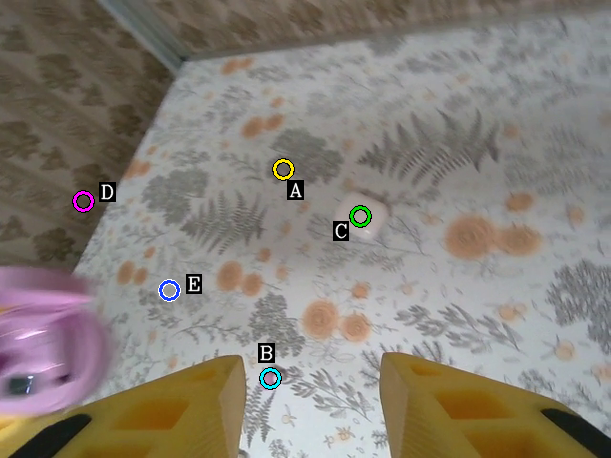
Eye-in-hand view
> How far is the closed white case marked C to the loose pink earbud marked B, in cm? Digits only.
19.7
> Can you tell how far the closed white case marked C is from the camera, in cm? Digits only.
40.1
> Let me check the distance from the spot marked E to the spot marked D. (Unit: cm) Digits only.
34.7
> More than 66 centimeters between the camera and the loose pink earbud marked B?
No.
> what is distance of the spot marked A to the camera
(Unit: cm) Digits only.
51.4
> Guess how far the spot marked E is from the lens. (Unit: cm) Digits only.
52.8
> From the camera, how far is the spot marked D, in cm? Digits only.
72.8
